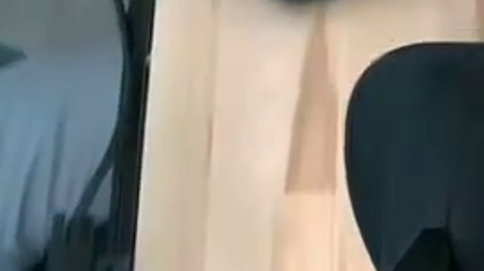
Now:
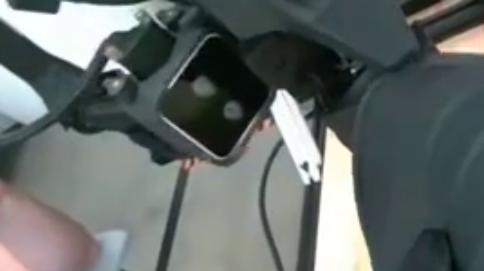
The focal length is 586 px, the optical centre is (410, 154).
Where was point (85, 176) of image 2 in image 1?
out of view
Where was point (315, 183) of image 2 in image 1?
out of view
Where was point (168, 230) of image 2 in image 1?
out of view
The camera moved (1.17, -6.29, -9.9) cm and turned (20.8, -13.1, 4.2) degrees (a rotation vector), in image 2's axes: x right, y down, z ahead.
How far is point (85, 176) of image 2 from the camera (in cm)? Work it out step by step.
Same point in image 1: out of view, so can't triangulate
Estimated depth ≈ 265.1 cm
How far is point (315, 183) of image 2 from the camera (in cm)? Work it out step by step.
Same point in image 1: out of view, so can't triangulate
Estimated depth ≈ 58.1 cm
